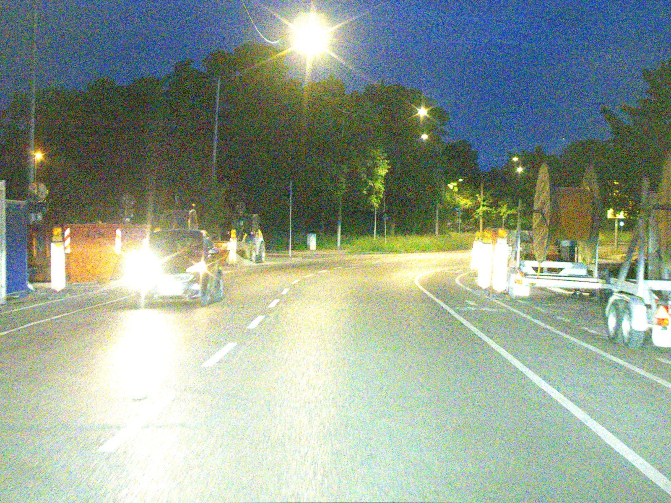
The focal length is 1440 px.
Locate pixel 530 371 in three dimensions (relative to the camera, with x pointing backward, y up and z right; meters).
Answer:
(-15.51, -1.28, 2.11)

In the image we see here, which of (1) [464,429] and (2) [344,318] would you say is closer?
(1) [464,429]

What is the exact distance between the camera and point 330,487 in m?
8.65

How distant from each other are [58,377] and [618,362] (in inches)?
262

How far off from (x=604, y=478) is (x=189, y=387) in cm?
553

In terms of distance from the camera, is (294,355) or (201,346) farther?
(201,346)

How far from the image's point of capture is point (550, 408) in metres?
12.4

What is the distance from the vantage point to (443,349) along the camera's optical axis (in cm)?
1787

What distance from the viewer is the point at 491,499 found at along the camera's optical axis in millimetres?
8251

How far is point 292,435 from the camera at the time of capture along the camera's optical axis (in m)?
10.7

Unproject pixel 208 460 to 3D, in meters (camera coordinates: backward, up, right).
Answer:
(-9.58, -1.38, -0.84)

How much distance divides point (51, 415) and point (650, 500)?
5.30 meters

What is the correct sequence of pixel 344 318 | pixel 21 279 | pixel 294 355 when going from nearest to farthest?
pixel 294 355 → pixel 344 318 → pixel 21 279

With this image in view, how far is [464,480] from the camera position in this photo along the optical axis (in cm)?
894

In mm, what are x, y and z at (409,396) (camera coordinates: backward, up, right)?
(-13021, -1307, 666)

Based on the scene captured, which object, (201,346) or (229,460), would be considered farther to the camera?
(201,346)

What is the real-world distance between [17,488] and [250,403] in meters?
4.00

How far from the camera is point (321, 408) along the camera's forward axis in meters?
12.2

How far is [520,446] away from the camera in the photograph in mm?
10335

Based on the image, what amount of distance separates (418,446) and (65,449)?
247 cm

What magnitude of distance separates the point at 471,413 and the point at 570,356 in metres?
5.66

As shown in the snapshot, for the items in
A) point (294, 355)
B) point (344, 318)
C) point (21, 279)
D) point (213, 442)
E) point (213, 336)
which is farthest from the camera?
point (21, 279)

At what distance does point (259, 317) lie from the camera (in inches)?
905
